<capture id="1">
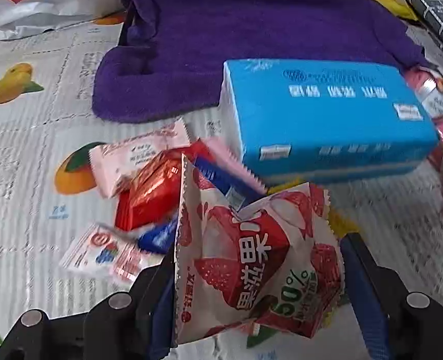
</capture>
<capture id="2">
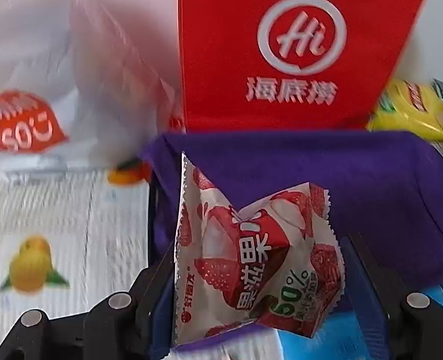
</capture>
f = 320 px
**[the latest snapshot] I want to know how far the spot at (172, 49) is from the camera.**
Approximately 385 mm.

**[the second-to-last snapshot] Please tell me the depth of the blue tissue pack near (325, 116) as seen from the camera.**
Approximately 190 mm.

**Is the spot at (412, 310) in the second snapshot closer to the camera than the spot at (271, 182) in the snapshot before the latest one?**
Yes.

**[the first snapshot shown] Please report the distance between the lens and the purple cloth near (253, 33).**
Approximately 337 mm.

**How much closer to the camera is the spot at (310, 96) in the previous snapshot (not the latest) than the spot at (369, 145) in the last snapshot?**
164 mm.

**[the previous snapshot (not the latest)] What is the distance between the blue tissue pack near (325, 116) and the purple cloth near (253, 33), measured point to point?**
Approximately 197 mm.

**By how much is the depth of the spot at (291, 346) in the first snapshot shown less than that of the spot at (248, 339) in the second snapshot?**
86 mm.

